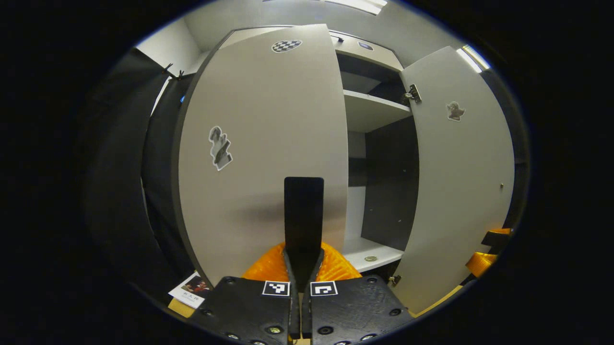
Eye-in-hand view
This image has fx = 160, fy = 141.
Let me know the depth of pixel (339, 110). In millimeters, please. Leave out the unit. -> 213
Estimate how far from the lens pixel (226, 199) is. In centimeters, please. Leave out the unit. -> 18.4
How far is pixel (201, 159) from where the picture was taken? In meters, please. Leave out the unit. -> 0.176
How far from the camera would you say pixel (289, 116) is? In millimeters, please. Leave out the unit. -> 200
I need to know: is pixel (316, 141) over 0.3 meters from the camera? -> No.
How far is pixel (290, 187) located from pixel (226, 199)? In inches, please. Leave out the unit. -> 4.5
